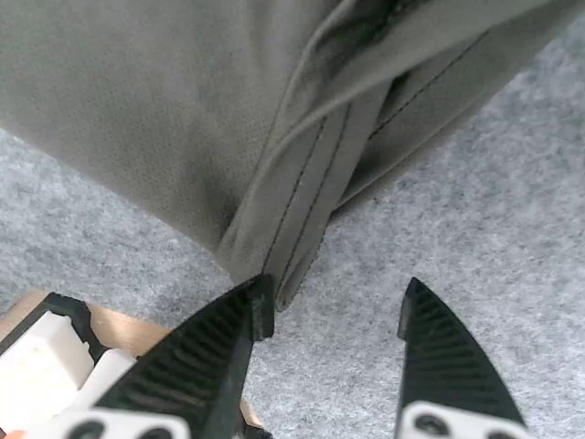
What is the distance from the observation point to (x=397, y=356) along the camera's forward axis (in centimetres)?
16.6

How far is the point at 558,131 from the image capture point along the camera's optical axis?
120 millimetres

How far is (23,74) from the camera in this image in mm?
125

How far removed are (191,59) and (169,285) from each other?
0.084 meters

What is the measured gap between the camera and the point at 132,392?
0.266ft

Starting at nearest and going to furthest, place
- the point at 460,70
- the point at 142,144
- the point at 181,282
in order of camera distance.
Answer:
the point at 460,70 < the point at 142,144 < the point at 181,282

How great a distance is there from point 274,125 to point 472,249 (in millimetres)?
78

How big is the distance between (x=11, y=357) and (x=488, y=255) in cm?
18.6

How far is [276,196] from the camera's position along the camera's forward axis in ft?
0.376

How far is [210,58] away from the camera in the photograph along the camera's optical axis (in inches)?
4.68

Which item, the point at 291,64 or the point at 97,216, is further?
the point at 97,216

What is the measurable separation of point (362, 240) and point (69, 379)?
132 mm

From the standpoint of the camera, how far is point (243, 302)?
4.50 inches

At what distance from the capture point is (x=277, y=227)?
11.9 centimetres

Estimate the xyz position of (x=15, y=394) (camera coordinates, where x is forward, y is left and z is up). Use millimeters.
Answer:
(174, 121, -74)

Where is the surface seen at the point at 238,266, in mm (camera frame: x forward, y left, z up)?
(135, 21, -15)

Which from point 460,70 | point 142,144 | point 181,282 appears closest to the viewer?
point 460,70

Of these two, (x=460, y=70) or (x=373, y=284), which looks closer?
(x=460, y=70)

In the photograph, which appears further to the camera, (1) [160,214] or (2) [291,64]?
(1) [160,214]

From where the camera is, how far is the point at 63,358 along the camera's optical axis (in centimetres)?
16.5

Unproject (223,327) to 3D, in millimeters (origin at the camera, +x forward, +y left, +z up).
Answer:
(104, 19, -27)

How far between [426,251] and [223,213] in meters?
0.071

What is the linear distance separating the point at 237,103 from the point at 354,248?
6.2 centimetres
